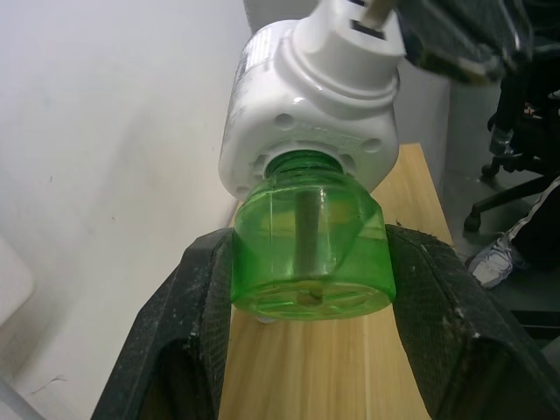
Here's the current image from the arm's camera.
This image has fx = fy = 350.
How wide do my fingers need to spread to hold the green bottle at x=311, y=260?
About 4.0 cm, judging by the image.
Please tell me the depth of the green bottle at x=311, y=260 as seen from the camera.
Its depth is about 8.1 cm.
